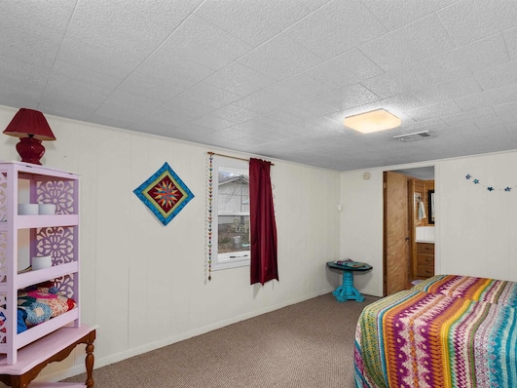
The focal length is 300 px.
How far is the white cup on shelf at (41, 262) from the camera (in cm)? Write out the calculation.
Opposite edges: (31, 264), (52, 262)
True span ≈ 14.6 cm
Span in pixels = √((52 - 31)² + (264 - 262)²) = 21 px
Distance = focal length · true span / span in pixels = 300 · 14.6 / 21 = 208.6 cm
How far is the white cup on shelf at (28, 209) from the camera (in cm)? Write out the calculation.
Opposite edges: (17, 209), (38, 209)
True span ≈ 13.7 cm
Span in pixels = 38 - 17 = 21 px
Distance = focal length · true span / span in pixels = 300 · 13.7 / 21 = 195.7 cm
